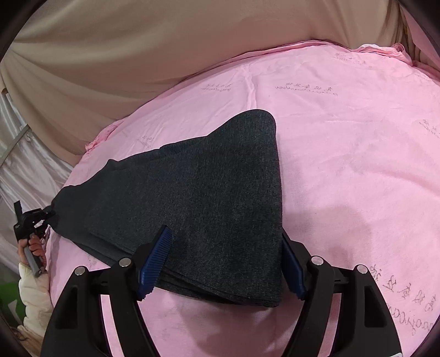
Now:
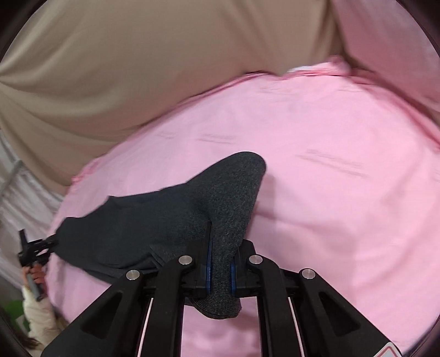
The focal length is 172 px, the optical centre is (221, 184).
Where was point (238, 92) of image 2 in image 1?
[310, 53]
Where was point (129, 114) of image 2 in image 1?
[169, 61]
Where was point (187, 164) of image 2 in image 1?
[272, 109]
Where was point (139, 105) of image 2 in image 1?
[185, 51]
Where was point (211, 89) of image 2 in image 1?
[274, 47]
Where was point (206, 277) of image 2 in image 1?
on the gripper
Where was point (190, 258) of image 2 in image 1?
on the gripper
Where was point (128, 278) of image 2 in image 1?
on the gripper
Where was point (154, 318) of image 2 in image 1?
on the gripper
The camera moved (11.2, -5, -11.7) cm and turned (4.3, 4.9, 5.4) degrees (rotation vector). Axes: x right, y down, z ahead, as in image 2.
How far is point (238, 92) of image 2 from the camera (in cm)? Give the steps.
In image 1: (310, 53)
Lens distortion: too large to triangulate
Depth ≈ 43.8 cm
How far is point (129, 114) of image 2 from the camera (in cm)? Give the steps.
In image 1: (169, 61)
Lens distortion: too large to triangulate
Depth ≈ 48.1 cm
